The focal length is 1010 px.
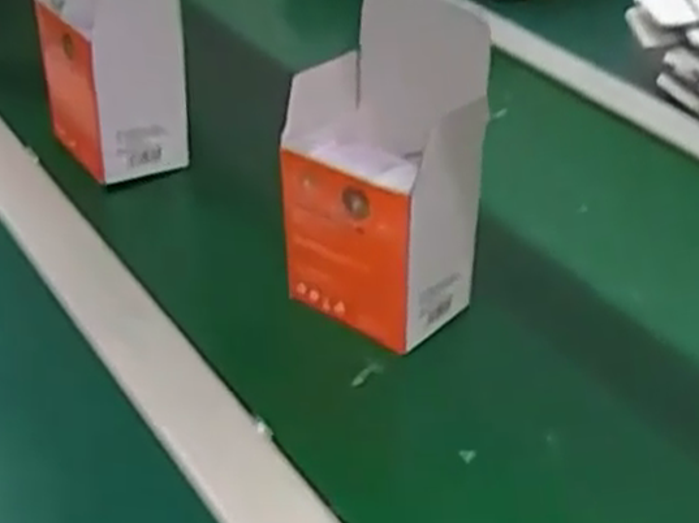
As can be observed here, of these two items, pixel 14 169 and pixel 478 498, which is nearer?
pixel 478 498

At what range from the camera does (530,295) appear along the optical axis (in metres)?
0.592

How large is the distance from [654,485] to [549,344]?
111 millimetres

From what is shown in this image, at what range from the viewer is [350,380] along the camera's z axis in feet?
1.759

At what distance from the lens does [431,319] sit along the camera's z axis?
568 mm

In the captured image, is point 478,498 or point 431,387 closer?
point 478,498

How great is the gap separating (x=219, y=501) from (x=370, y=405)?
9.9 cm

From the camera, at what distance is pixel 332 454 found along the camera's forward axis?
0.511 metres

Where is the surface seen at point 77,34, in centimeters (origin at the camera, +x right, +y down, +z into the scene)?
(-17.1, -14.3, 65.9)

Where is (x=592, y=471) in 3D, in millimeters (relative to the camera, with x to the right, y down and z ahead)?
(118, 102, 480)

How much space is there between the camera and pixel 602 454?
48.6 cm

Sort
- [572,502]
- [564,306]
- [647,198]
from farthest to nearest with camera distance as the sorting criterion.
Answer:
[647,198] → [564,306] → [572,502]

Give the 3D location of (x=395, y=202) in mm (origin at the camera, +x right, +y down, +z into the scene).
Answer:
(23, -30, 507)

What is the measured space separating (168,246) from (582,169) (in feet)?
0.982

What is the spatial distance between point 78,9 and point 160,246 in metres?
0.165

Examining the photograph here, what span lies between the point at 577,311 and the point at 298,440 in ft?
0.583

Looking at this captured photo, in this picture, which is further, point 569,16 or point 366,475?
point 569,16

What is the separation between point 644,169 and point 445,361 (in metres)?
0.272

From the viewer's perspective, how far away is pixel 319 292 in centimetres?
58.1

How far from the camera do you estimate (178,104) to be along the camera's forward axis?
2.305 feet

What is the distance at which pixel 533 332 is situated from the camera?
0.559 m

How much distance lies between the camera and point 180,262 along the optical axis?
2.082ft

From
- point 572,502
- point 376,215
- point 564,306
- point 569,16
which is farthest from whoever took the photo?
point 569,16
